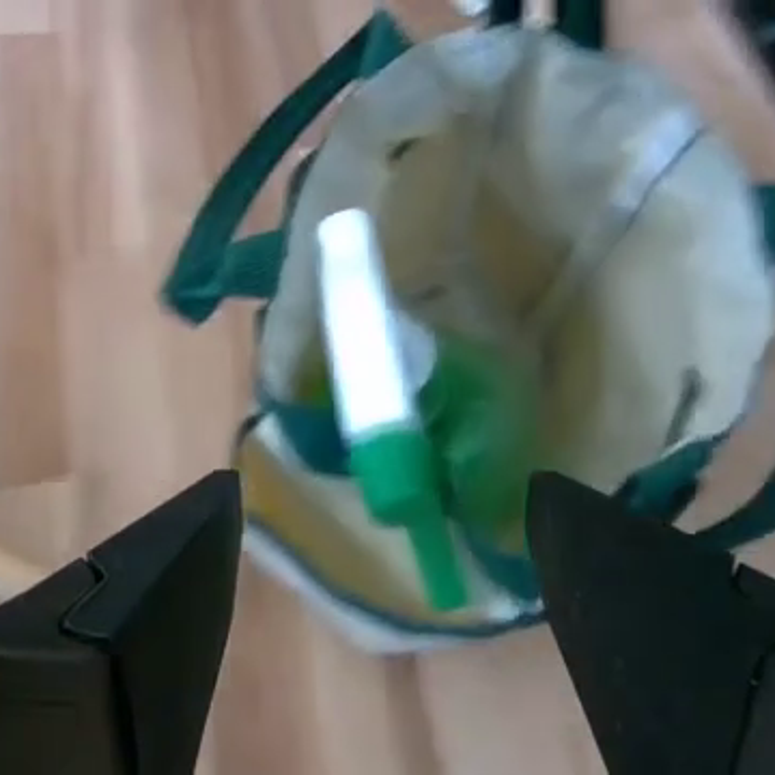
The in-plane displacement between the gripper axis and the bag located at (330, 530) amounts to 8 mm to the left and 49 mm down.
